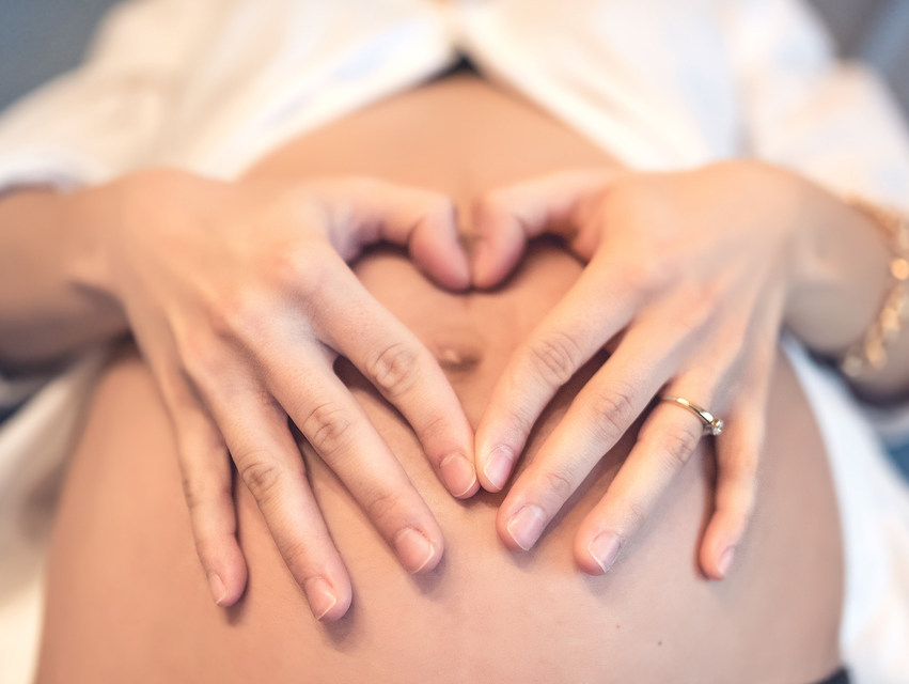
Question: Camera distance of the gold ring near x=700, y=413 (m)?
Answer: About 0.214 meters

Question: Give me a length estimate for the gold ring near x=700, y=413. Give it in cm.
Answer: About 2.0 centimeters

